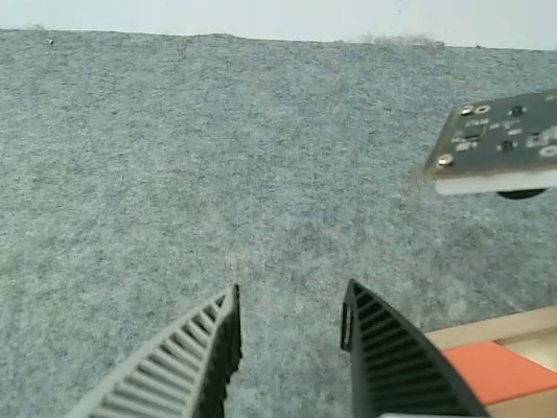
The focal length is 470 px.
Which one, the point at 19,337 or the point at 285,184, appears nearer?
the point at 19,337

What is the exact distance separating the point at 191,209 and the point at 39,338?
0.089 meters

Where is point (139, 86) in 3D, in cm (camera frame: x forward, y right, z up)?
(32.1, -9.3, 8.2)

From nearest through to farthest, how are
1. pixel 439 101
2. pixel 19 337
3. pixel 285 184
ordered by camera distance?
pixel 19 337 → pixel 285 184 → pixel 439 101

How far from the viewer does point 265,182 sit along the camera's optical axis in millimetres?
258

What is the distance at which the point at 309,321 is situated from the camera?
198 millimetres

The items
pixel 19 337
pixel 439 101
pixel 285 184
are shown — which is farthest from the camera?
pixel 439 101

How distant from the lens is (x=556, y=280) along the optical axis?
0.215 metres

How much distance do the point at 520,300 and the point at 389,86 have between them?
0.591ft

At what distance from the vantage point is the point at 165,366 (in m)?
0.085

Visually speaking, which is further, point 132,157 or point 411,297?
point 132,157

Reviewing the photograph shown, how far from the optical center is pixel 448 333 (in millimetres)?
191

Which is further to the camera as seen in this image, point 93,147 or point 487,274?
point 93,147

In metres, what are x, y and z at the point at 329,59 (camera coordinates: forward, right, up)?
(0.354, 0.038, 0.112)

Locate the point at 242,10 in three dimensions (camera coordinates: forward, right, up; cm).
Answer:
(36.8, -2.7, 15.2)

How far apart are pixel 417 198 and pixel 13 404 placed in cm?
20.3

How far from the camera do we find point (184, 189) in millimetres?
253

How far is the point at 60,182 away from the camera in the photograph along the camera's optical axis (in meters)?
0.256

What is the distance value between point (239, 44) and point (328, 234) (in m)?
0.199

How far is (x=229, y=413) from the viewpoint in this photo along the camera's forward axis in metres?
0.172

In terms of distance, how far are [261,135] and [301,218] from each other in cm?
7.3

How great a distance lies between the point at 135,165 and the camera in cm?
26.6

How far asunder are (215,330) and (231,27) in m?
0.326
